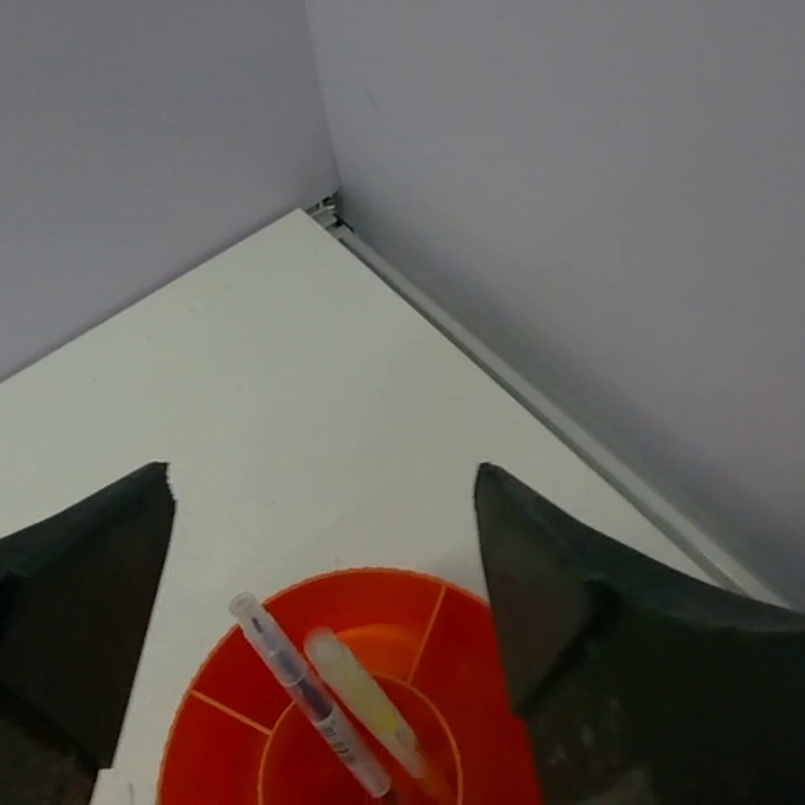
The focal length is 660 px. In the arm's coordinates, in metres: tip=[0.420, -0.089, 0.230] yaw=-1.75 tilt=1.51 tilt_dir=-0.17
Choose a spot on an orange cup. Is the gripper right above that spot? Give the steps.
Orange cup: pixel (244, 747)
Spot straight below the gripper: (418, 693)
Error right in the picture ~ -0.064 m
Error up in the picture ~ -0.031 m
Picture right, in the arm's axes = (cos(yaw), sin(yaw)) = (cos(-1.75), sin(-1.75)) = (-0.178, -0.984)
Picture up, in the arm's axes = (-sin(yaw), cos(yaw)) = (0.984, -0.178)
Move = error right * picture right + error up * picture up = -0.064 * (-0.178, -0.984) + (-0.031) * (0.984, -0.178) = (-0.019, 0.068) m
Target = tip + move = (0.420, -0.089) + (-0.019, 0.068) = (0.401, -0.021) m
Distance to move = sqrt((-0.019)**2 + 0.068**2) = 0.071 m
Lined up (within 0.02 m)? 0.071 >= 0.02, so no
